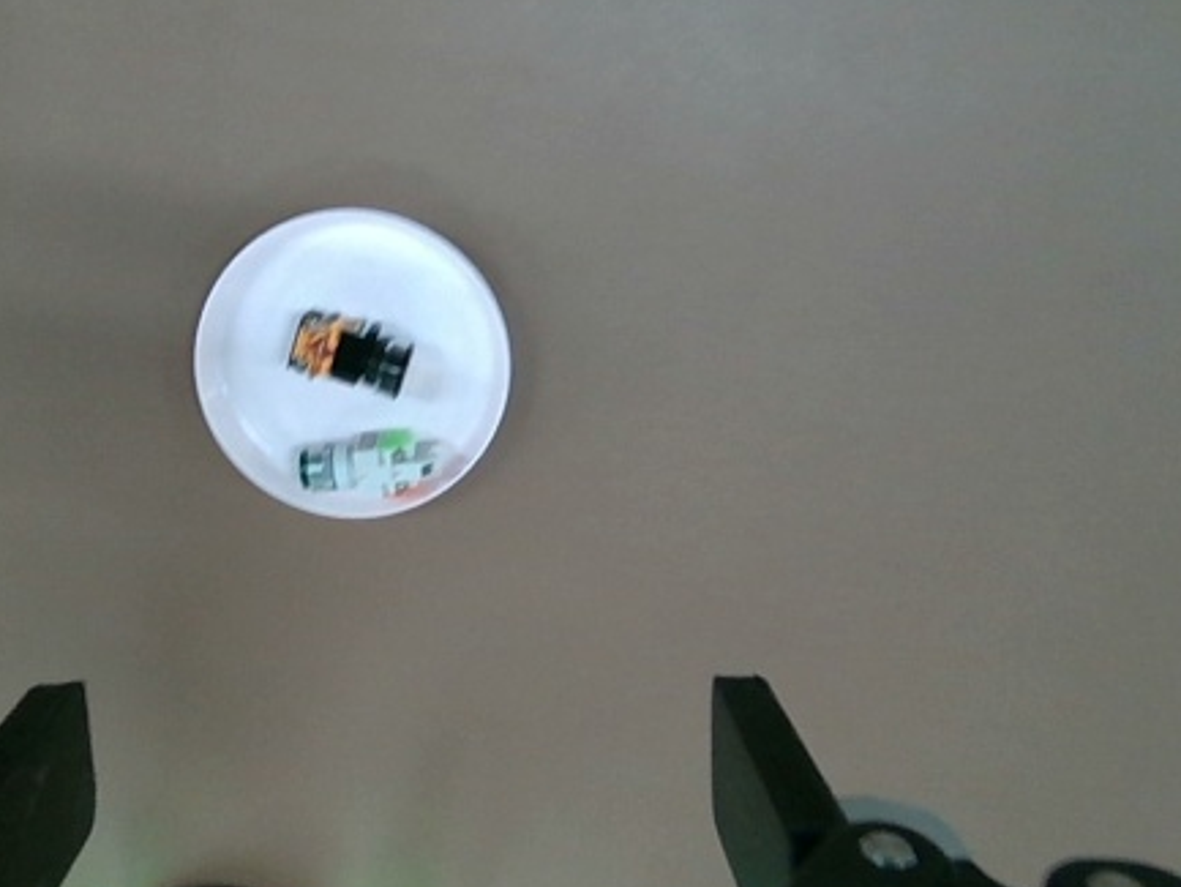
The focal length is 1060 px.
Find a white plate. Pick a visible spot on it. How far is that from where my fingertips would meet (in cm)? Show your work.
Where the fingertips would meet: at (400, 699), depth ≈ 16.4 cm
White plate: at (383, 268), depth ≈ 61.3 cm
Forward = object depth - fingertip depth = 61.3 - 16.4 = 44.9 cm
Right of the fingertips ≈ -4.0 cm
Down from the fingertips ≈ -8.6 cm
Total distance = √(forward² + right² + down²) = √(44.9² + (-4.0)² + (-8.6)²) = 45.9 cm
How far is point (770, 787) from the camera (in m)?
0.118
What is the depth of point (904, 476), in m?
0.636
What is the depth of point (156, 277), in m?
0.625
